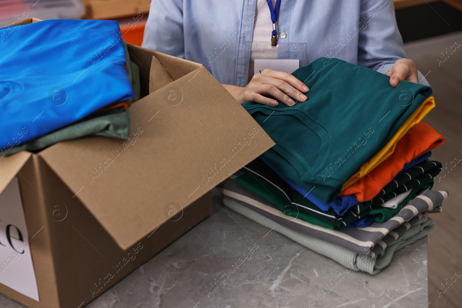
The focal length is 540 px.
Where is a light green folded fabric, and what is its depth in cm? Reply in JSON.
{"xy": [339, 250], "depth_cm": 82.7}
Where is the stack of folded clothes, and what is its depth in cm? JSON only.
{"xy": [344, 165], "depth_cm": 77.3}
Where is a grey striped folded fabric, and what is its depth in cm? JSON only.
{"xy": [344, 235], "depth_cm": 81.5}
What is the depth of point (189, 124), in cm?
73.8
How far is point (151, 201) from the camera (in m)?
0.67
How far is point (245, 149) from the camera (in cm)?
74.3
